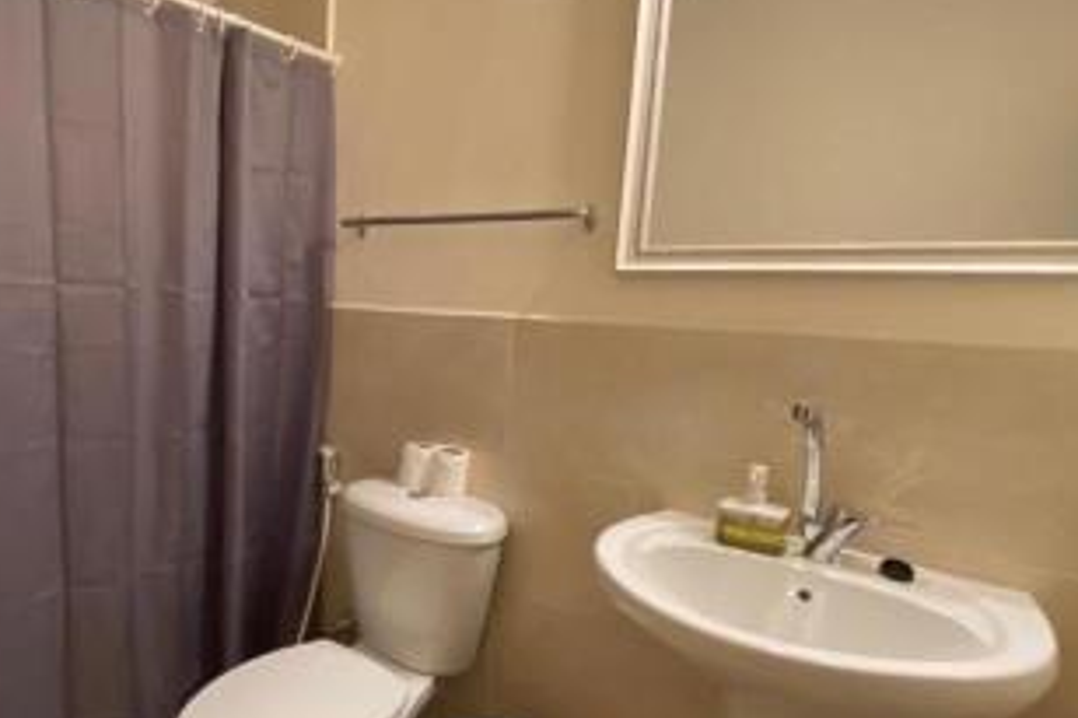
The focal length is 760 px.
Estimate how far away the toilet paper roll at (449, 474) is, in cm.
156.2
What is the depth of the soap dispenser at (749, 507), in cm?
113.9
